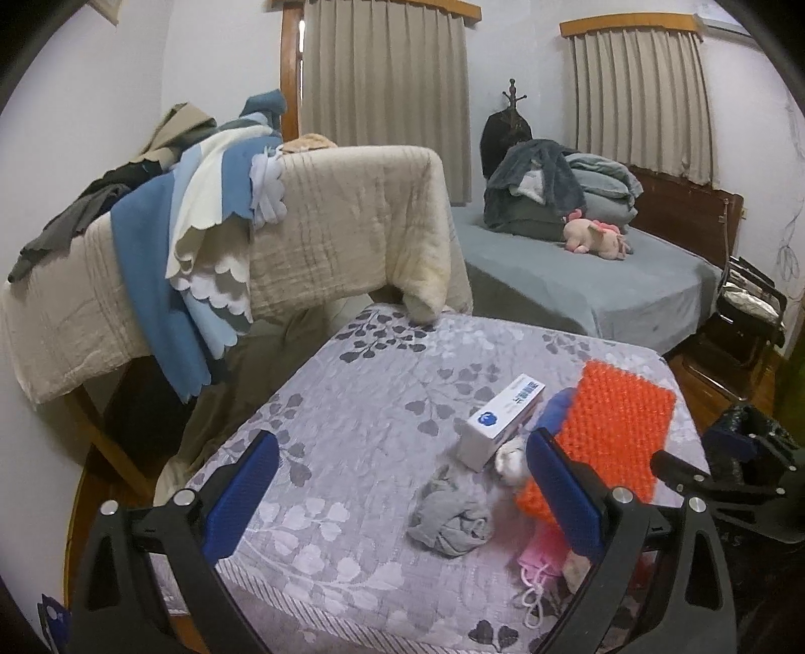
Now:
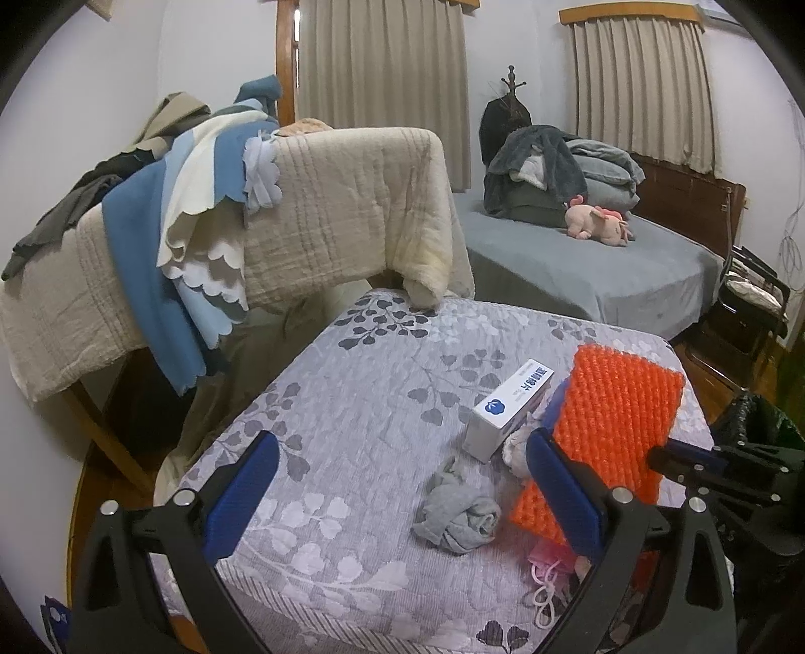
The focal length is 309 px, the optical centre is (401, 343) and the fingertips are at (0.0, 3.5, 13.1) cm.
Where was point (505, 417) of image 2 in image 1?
[497, 429]
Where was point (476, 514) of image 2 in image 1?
[468, 518]
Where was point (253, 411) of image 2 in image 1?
[257, 420]
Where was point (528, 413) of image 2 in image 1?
[520, 425]
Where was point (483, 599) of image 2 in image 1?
[475, 600]
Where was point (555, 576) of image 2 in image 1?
[544, 578]
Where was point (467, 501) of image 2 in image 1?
[459, 506]
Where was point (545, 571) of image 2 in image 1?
[534, 574]
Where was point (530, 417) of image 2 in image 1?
[522, 429]
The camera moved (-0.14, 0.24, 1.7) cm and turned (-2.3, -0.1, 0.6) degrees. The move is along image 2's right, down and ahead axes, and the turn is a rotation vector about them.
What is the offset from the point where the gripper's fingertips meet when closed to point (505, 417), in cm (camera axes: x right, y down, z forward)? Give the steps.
Same point in image 1: (497, 429)
Lens distortion: small
Without the rotation = (497, 429) rotated by (2.3, 0.1, -0.6) degrees = (497, 415)
Disparity in x = 497 - 505 = -8 px, too small to triangulate
Depth by eye ~ 24.0 cm
Right of the camera ~ 8.5 cm
Down from the camera ~ 6.2 cm
From the fingertips = (right, down, depth) - fingertips = (8.5, 6.2, 24.0) - (0.0, 3.5, 13.1) = (8.5, 2.7, 10.9) cm
If I closed now, would that point be between the fingertips? no
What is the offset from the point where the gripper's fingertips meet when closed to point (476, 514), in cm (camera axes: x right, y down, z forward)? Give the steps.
Same point in image 1: (468, 518)
Lens distortion: too large to triangulate
Depth by eye ~ 19.1 cm
Right of the camera ~ 5.3 cm
Down from the camera ~ 12.2 cm
From the fingertips = (right, down, depth) - fingertips = (5.3, 12.2, 19.1) - (0.0, 3.5, 13.1) = (5.3, 8.7, 6.0) cm
If I closed now, would that point be between the fingertips? no
